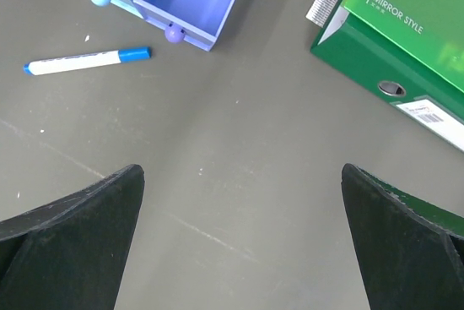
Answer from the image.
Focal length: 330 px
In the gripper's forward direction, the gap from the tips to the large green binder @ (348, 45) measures eighteen centimetres.
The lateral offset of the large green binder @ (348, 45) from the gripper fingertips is ten centimetres to the right.
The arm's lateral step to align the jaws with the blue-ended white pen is eighteen centimetres to the left.
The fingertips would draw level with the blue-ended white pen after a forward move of eighteen centimetres.
